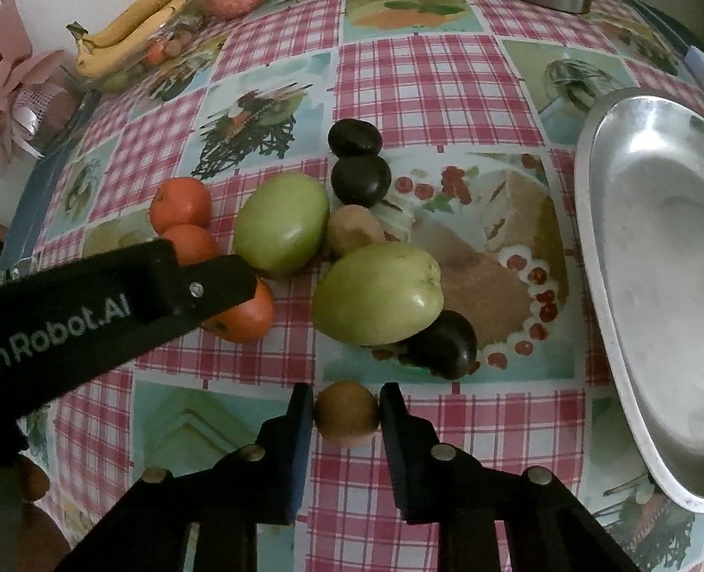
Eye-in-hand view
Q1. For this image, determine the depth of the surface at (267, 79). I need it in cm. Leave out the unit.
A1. 21.6

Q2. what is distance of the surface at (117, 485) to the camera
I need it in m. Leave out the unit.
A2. 0.143

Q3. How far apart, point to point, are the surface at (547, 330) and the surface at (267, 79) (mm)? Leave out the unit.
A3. 258

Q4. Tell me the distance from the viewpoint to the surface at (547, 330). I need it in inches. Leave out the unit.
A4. 4.8

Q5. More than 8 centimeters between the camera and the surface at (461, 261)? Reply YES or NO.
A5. YES

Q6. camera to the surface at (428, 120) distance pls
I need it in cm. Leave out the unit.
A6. 16.7

